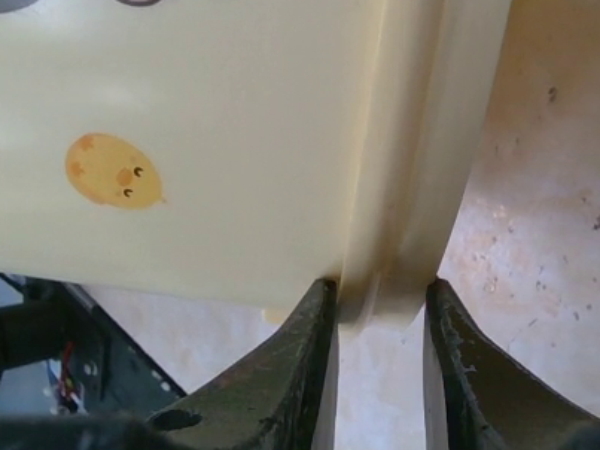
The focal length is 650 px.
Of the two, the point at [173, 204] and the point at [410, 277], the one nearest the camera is the point at [410, 277].
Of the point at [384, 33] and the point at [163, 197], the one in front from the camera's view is the point at [384, 33].
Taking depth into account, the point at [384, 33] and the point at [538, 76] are 15.7 cm apart.
